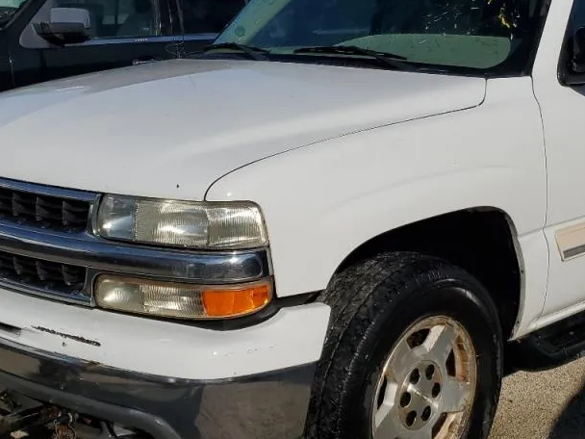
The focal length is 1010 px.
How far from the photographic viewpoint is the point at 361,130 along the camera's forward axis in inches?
118

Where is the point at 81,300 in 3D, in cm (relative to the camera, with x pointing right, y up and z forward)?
(-57, -22, 287)

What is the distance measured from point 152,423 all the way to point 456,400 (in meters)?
1.07

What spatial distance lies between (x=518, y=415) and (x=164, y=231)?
1958mm

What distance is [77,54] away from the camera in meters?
6.54

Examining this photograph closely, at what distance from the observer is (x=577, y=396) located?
4.17m

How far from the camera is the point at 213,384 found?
2655 mm

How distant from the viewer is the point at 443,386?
10.7ft

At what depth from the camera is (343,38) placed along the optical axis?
13.2 ft

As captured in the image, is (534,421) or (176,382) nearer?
(176,382)

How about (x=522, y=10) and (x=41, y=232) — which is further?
(x=522, y=10)

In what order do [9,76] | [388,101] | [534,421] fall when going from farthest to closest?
[9,76] > [534,421] > [388,101]

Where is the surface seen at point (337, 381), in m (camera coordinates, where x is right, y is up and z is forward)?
(0.13, -0.46, 2.87)

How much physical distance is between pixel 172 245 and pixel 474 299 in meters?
1.04

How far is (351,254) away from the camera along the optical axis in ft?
9.97

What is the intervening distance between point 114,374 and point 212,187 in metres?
0.56

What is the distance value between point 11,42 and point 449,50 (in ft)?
11.6

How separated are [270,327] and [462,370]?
90 centimetres

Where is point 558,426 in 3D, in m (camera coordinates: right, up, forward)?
(1.05, -0.82, 3.90)

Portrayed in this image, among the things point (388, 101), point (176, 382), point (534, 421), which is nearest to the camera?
point (176, 382)

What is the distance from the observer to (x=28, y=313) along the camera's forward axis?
296cm

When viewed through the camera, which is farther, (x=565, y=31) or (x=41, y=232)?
(x=565, y=31)

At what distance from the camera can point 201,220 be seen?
2691mm
